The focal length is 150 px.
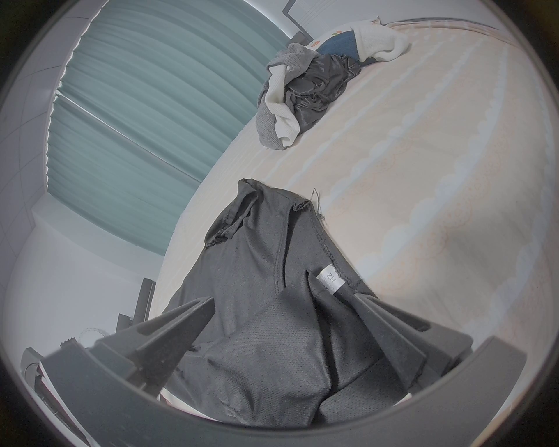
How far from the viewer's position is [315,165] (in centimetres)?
19.1

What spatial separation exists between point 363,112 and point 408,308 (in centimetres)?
23.6

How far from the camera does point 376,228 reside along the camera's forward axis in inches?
4.06

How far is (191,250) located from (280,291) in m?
0.426

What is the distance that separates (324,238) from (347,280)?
0.043 metres

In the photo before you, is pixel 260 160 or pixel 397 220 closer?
pixel 397 220

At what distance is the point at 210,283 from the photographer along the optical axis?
0.800 feet

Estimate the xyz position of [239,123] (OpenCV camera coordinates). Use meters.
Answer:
(-0.389, -0.975, 1.279)

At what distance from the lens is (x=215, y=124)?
1.223m

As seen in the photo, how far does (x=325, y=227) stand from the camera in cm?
13.9

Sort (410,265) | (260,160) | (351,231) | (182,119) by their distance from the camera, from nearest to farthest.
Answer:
(410,265) < (351,231) < (260,160) < (182,119)

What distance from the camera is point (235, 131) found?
52.04 inches

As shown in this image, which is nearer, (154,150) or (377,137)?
(377,137)

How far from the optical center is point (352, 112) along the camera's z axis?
0.186 meters

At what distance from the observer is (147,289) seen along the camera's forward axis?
1.675 metres

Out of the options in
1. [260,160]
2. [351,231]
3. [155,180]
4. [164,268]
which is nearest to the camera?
[351,231]

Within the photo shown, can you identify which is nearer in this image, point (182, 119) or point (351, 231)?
point (351, 231)

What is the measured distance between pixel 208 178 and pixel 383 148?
1125mm

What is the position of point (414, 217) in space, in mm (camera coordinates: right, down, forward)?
(95, -5, 85)

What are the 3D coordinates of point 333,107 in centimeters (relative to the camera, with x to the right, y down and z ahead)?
(10.2, -21.8, 23.1)

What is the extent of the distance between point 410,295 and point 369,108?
231 millimetres

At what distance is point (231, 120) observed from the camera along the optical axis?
4.069ft

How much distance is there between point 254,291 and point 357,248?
4.69 inches
